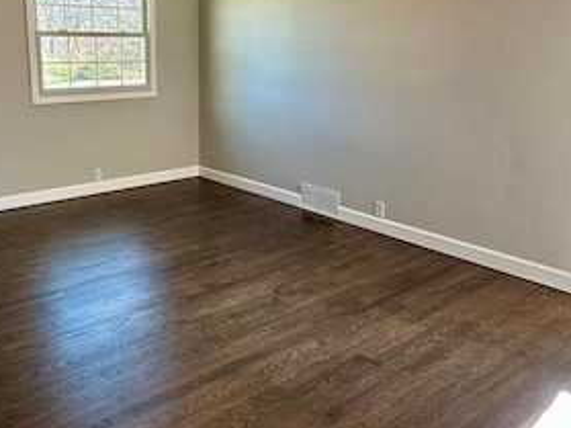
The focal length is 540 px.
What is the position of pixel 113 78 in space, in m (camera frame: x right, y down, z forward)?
(-1.76, -1.38, 5.13)

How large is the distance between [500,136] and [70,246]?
3.07 m

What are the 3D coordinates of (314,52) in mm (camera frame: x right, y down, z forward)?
(208, -1405, 4633)

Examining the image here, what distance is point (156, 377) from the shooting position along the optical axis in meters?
2.44

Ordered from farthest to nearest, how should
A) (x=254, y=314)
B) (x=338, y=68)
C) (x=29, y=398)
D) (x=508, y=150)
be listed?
(x=338, y=68) > (x=508, y=150) > (x=254, y=314) > (x=29, y=398)

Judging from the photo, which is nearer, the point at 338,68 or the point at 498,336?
the point at 498,336

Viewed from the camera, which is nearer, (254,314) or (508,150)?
(254,314)

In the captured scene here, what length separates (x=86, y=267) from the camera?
3528 mm

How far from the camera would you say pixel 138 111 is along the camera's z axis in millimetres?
5381

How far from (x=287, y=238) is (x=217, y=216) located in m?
0.79

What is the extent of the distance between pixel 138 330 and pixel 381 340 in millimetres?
1256

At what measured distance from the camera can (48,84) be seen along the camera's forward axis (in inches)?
182

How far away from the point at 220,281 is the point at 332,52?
2213mm

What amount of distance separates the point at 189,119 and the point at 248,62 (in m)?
1.07

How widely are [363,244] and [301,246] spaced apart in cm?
47

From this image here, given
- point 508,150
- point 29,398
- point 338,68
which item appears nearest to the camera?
point 29,398

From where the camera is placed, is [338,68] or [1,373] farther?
[338,68]

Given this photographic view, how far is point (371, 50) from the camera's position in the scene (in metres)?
4.26

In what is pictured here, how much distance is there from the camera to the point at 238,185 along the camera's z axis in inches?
224

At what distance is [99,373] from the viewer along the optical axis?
2.43 m

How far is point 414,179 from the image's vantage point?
13.9ft

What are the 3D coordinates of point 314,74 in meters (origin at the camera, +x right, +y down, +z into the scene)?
(0.21, -1.22, 4.69)

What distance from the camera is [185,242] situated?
13.4 feet
